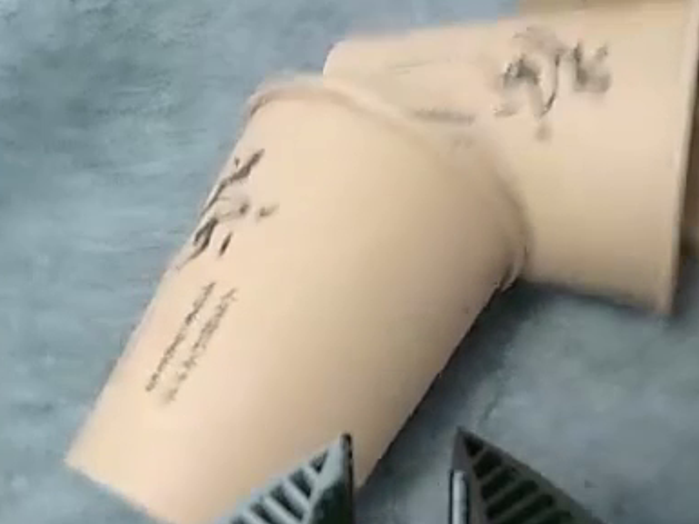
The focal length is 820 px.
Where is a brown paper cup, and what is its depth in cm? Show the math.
Position in the image: (344, 254)
Endpoints: (175, 260), (426, 391)
Apparent size = sqrt((426 - 175)^2 + (391 - 260)^2) = 283 px
Actual size: about 5.5 cm
Distance from the camera = focal length * actual size / apparent size = 820 * 5.5 / 283 = 15.9 cm
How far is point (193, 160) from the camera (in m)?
0.23
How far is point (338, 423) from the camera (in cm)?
14.8
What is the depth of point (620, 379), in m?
0.19
